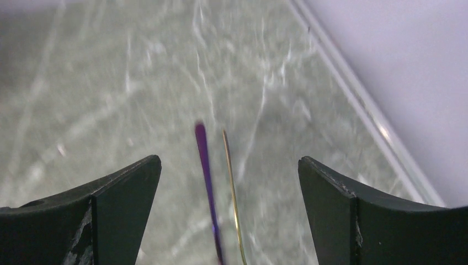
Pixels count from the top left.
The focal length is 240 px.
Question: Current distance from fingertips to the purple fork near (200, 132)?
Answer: 13.4 cm

